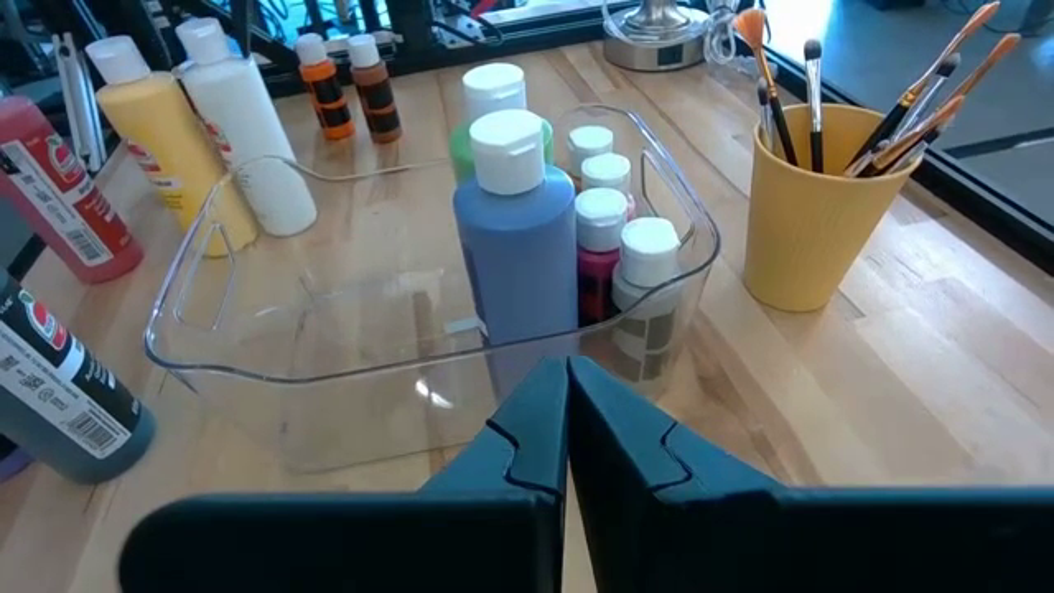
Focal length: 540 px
Input: Would the dark bottle near 371,79 have to shift right in the image to move horizontally toward the yellow cup?
Output: Yes.
Input: If the robot turns its camera a little to the left, does the yellow cup move toward the middle of the view?
Output: No.
Input: Making a collage where they overlap and the real depth order is kept, which of the yellow cup or the dark bottle near 371,79 goes in front?
Output: The yellow cup.
